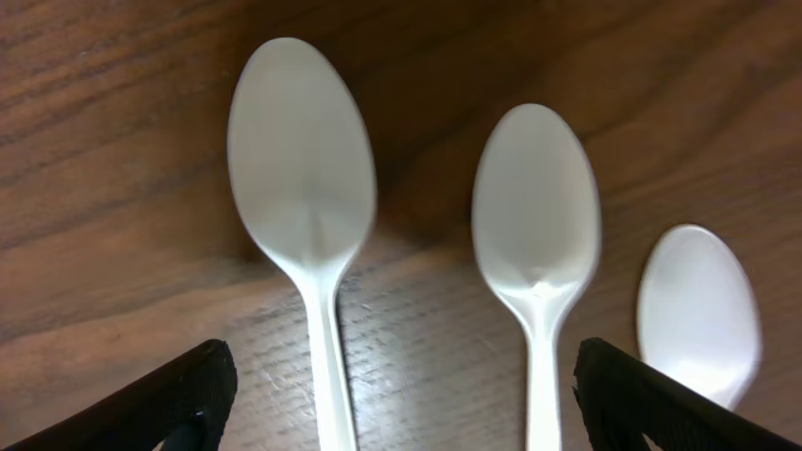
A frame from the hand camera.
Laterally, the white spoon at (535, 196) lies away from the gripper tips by 1.6 inches right.
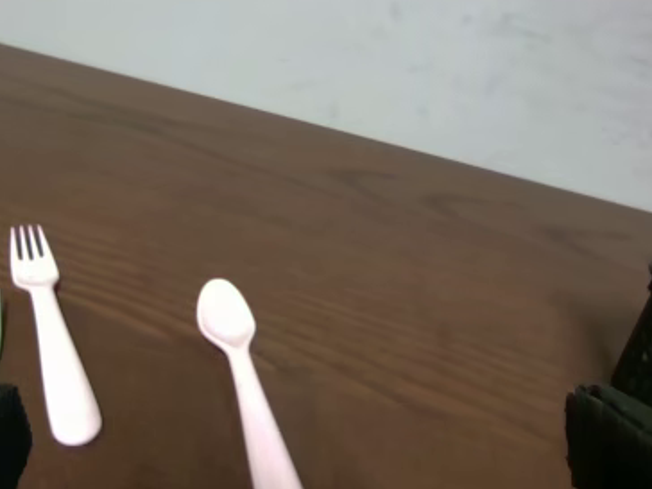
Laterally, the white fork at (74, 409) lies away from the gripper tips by 4.0 inches left.
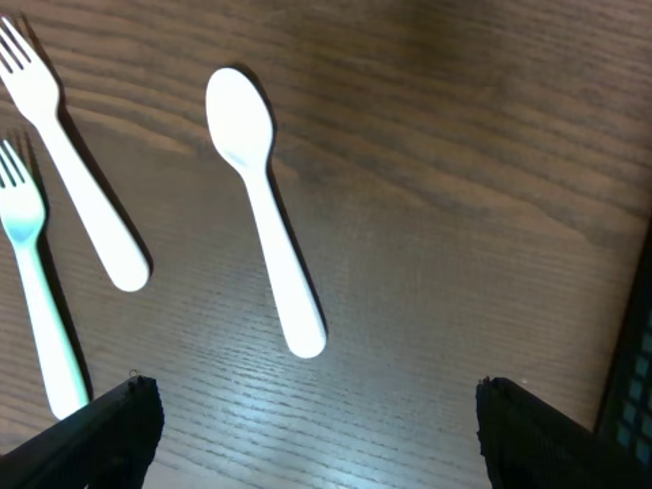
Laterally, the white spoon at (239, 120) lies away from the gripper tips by 1.5 inches left.
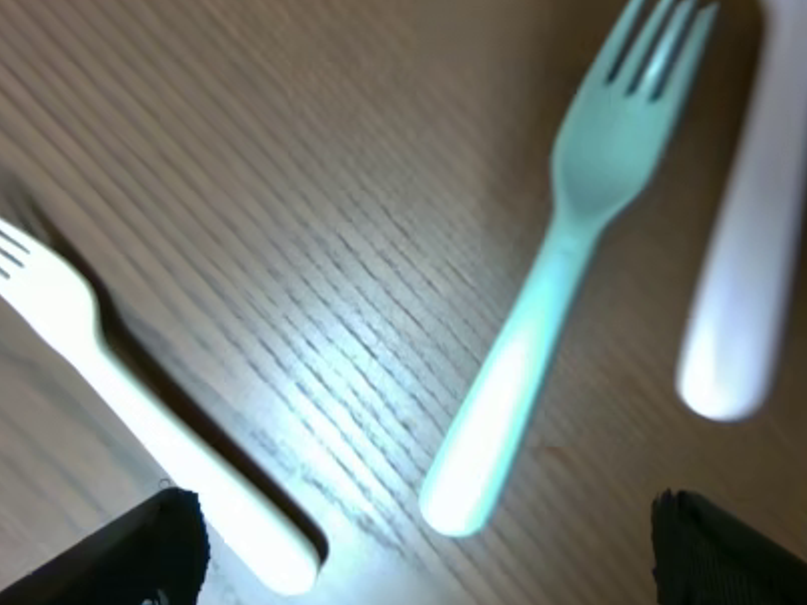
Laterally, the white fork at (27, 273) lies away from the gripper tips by 5.0 inches left.
